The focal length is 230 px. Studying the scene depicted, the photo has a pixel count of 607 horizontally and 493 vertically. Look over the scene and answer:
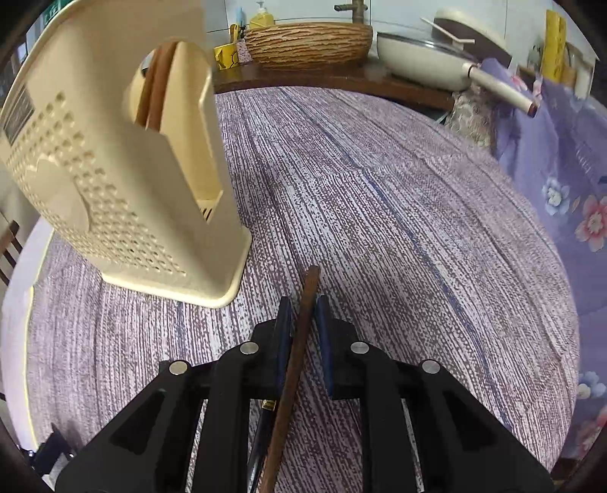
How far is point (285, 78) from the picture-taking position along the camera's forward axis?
1.485 ft

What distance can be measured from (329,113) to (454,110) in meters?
0.392

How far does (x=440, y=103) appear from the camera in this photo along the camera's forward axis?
1.356ft

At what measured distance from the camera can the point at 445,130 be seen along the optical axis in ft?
0.873

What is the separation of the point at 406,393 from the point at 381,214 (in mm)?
132

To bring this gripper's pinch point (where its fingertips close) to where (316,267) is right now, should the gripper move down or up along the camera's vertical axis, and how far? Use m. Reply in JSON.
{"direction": "up", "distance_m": 0.023}

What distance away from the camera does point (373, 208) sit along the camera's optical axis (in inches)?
6.87

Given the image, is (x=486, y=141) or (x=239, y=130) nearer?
(x=239, y=130)

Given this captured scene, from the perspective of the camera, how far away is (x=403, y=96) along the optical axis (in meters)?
0.433

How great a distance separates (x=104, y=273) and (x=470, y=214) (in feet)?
1.027

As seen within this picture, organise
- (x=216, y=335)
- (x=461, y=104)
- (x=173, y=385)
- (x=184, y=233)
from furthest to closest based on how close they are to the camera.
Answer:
1. (x=461, y=104)
2. (x=216, y=335)
3. (x=184, y=233)
4. (x=173, y=385)

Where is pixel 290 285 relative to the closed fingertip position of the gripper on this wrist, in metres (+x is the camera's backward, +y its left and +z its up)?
(-0.008, 0.009, 0.012)

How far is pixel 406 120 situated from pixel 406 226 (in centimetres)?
21.5

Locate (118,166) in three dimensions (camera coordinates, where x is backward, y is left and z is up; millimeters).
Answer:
(-48, 53, 22)

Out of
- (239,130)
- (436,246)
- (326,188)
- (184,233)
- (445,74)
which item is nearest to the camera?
(184,233)

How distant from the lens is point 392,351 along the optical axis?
0.363 ft

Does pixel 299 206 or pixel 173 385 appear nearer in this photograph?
pixel 173 385

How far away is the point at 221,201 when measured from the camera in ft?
0.365

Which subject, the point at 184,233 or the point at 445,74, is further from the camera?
the point at 445,74

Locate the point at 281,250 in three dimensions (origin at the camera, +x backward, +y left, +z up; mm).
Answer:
(-153, 15, -3)

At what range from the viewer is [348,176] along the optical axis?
0.194 metres

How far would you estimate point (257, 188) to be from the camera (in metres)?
0.192

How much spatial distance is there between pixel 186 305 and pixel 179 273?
0.041 meters

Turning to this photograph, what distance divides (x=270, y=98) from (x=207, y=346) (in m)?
0.381

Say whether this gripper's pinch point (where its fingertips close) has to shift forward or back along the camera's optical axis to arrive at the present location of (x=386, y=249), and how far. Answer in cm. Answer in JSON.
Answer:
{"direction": "forward", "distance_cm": 1.9}

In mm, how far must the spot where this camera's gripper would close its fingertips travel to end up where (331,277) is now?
26

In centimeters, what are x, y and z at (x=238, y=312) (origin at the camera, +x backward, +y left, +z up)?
(-12.8, 3.8, -3.9)
